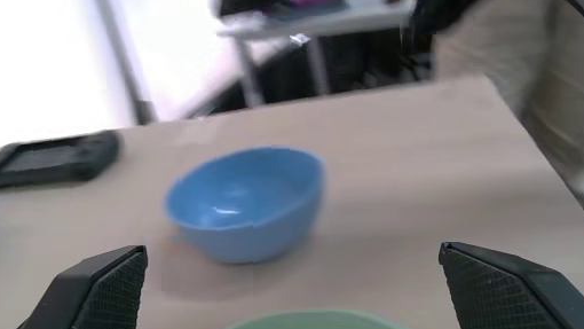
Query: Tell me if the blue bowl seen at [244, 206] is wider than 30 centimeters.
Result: No
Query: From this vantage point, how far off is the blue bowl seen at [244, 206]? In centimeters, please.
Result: 42.7 centimeters
